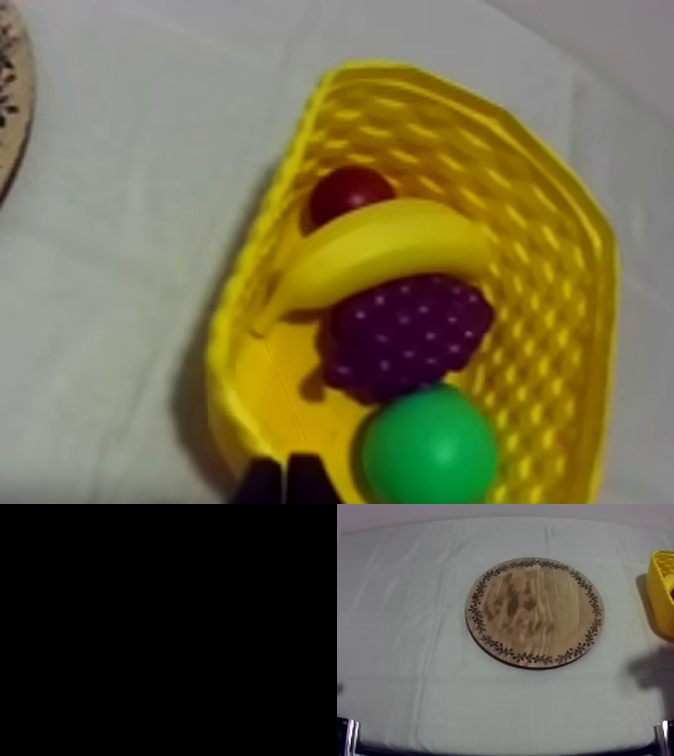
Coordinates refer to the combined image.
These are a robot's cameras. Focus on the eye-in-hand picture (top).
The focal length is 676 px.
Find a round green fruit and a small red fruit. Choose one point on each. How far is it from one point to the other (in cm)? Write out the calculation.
Round green fruit: pixel (428, 453), depth ≈ 30.0 cm
Small red fruit: pixel (347, 193), depth ≈ 34.3 cm
Difference across the image ≈ 13.1 cm
Depth difference = 34.3 − 30.0 = 4.3 cm
Straight-line distance = √(difference across the image² + depth difference²) = √(13.1² + 4.3²) = 13.8 cm
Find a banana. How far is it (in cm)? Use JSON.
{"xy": [376, 253], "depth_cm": 31.5}
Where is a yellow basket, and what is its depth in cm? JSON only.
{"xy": [577, 347], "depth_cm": 31.8}
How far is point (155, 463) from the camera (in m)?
0.302
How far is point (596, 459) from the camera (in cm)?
26.9
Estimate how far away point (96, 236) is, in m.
0.327
